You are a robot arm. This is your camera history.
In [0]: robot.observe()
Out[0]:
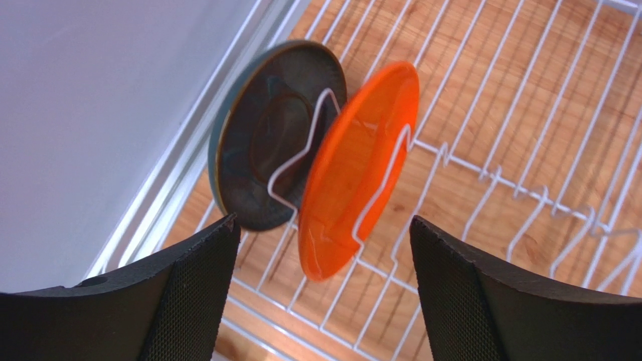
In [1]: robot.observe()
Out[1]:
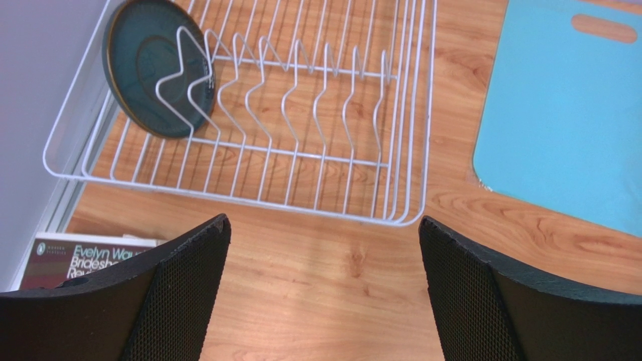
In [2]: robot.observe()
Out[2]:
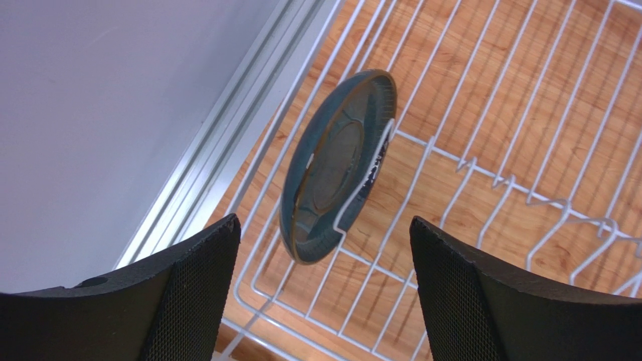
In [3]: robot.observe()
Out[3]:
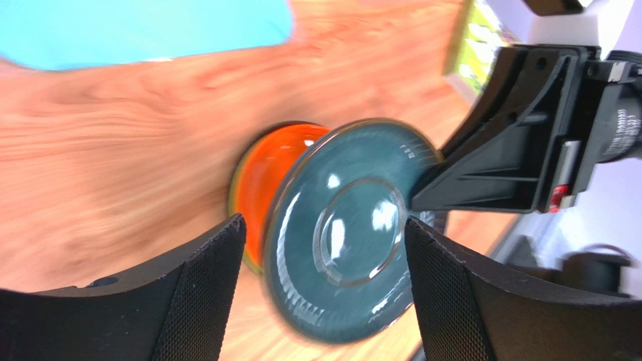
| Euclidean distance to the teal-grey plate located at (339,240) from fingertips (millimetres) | 50 |
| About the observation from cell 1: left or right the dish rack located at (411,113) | right |
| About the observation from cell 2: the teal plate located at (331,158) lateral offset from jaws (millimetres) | 4 right |
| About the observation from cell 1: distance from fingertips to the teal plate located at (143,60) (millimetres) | 281 |
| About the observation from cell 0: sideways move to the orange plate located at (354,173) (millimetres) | 19 right |
